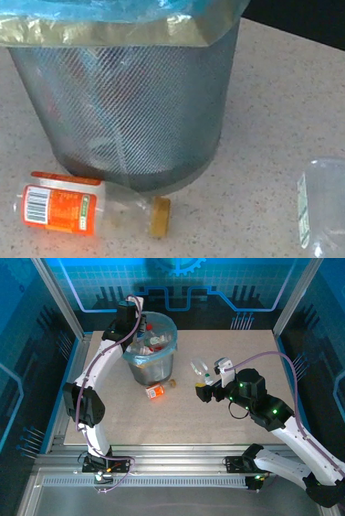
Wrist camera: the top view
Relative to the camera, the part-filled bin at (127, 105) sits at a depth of 372 millimetres.
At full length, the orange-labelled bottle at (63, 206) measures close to 154 millimetres.
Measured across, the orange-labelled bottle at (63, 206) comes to 55 millimetres.
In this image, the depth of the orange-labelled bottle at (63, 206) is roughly 429 millimetres.
